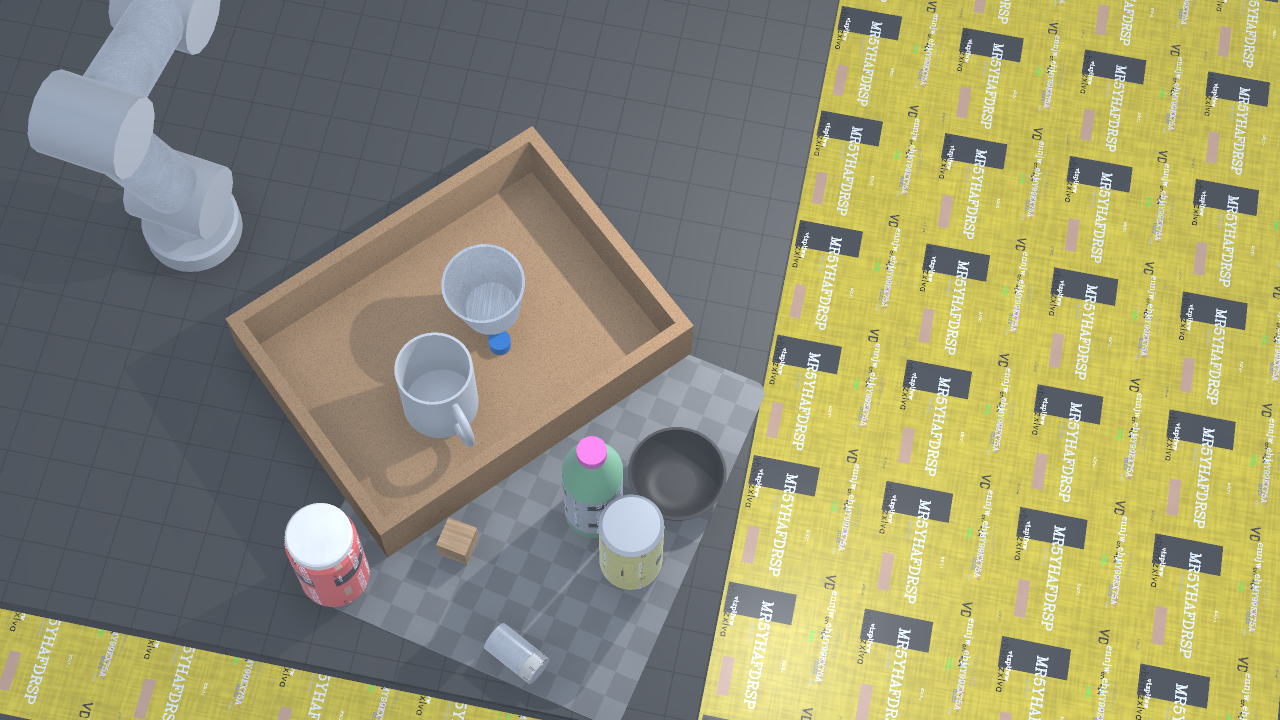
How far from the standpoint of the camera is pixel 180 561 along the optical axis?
7.237 ft

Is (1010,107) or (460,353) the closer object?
(460,353)

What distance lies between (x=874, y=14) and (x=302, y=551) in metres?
1.62

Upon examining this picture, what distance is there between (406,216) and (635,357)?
30.0 centimetres

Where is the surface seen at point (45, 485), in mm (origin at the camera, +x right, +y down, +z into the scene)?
(-636, 134, 2237)

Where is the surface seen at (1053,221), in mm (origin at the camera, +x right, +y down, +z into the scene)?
(628, -210, 3178)

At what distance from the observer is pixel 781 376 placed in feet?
10.09

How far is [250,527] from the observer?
222.1cm

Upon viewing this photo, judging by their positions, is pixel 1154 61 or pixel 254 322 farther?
pixel 1154 61

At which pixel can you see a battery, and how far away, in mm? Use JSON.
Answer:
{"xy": [516, 653], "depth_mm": 2136}

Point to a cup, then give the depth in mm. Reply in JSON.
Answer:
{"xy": [484, 287], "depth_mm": 2303}

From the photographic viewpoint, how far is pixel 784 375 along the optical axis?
121.08 inches

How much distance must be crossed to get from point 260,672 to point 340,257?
0.86 m

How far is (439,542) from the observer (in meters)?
2.18

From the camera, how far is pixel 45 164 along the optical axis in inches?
94.03

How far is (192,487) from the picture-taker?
223.8 centimetres

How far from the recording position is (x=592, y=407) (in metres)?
2.24

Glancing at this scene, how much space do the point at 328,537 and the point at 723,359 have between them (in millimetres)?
494

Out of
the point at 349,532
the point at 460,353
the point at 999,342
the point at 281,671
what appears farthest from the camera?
the point at 999,342
